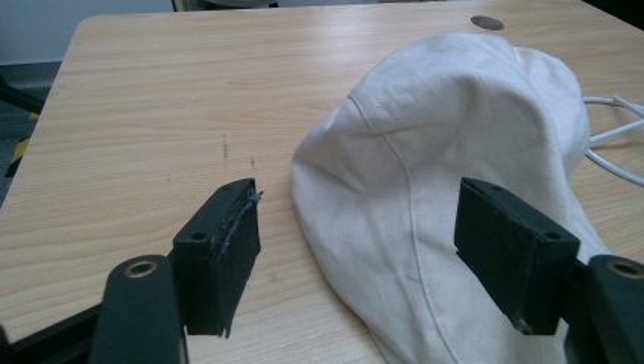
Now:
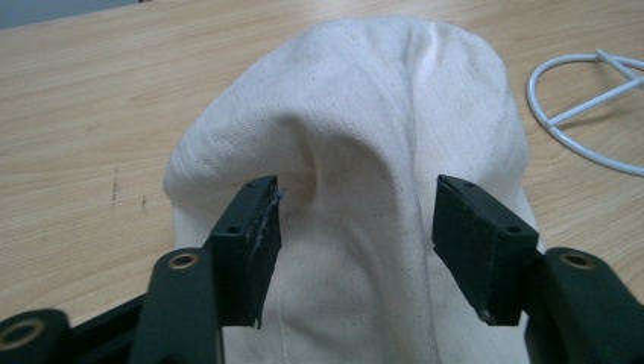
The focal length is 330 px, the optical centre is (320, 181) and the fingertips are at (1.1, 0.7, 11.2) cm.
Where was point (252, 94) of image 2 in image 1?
[421, 66]
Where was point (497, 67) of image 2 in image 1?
[572, 79]
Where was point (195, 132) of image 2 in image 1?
[372, 87]
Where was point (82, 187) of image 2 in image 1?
[196, 144]
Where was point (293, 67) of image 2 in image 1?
[446, 53]
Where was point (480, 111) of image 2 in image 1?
[563, 106]
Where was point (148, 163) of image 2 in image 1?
[251, 133]
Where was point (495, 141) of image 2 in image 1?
[576, 127]
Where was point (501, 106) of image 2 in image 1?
[578, 105]
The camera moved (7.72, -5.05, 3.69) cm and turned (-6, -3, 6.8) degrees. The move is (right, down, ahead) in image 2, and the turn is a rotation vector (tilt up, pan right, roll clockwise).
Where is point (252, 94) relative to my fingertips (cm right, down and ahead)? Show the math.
Same point in image 1: (421, 66)
Lens distortion: small
Without the rotation = (421, 66) rotated by (6, 3, -6.8) degrees = (428, 10)
Shift in x = 428 - 252 = 176 px
Pixels from centre = 428 - 320 = 108 px
Depth = (focal length * move right - pixels from centre * move ahead) / shift = (330 * 7.72 - 108 * 3.69) / 176 = (2547.6 - 398.52) / 176 = 2149.08 / 176 = 12.2 cm
Right of the camera = (x - centre x) * depth / focal length = (252 - 320) * 12.2 / 330 = -2.5 cm
Down from the camera = (y - centre y) * depth / focal length = (94 - 181) * 12.2 / 330 = -3.2 cm
Offset = (right, down, depth) - fingertips = (-2.5, -3.2, 12.2) - (1.1, 0.7, 11.2) = (-3.6, -3.9, 1.0) cm
Between the fingers? no
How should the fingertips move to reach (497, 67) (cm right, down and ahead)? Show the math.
Same point in image 1: (572, 79)
Lens distortion: small
Without the rotation = (572, 79) rotated by (6, 3, -6.8) degrees = (595, 1)
Shift in x = 595 - 497 = 98 px
Pixels from centre = 595 - 320 = 275 px
Depth = (focal length * move right - pixels from centre * move ahead) / shift = (330 * 7.72 - 275 * 3.69) / 98 = (2547.6 - 1014.75) / 98 = 1532.85 / 98 = 15.6 cm
Right of the camera = (x - centre x) * depth / focal length = (497 - 320) * 15.6 / 330 = 8.4 cm
Down from the camera = (y - centre y) * depth / focal length = (67 - 181) * 15.6 / 330 = -5.4 cm
Offset = (right, down, depth) - fingertips = (8.4, -5.4, 15.6) - (1.1, 0.7, 11.2) = (7.3, -6.1, 4.4) cm
Between the fingers? no
